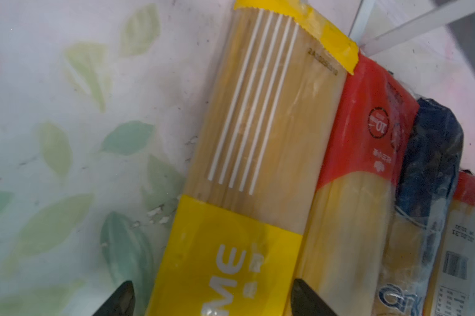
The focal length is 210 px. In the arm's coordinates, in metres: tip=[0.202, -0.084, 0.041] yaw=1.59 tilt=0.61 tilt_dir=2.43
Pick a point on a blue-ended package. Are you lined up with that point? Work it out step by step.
Blue-ended package: pixel (426, 186)
Going straight down, the gripper lands at: (212, 282)
Offset right in the picture ≈ 0.155 m
Offset up in the picture ≈ 0.034 m
Picture right, in the arm's axes = (cos(yaw), sin(yaw)) = (cos(1.59), sin(1.59)) = (-0.019, 1.000)
Picture up, in the arm's axes = (-sin(yaw), cos(yaw)) = (-1.000, -0.019)
Move = offset right × picture right + offset up × picture up = 0.155 × (-0.019, 1.000) + 0.034 × (-1.000, -0.019) = (-0.037, 0.154) m
Goal = tip + move = (0.202, -0.084) + (-0.037, 0.154) = (0.165, 0.070) m
Distance to move = √((-0.037)² + 0.154²) = 0.158 m
Lined up (within 0.02 m)? 0.158 ≥ 0.02, so no
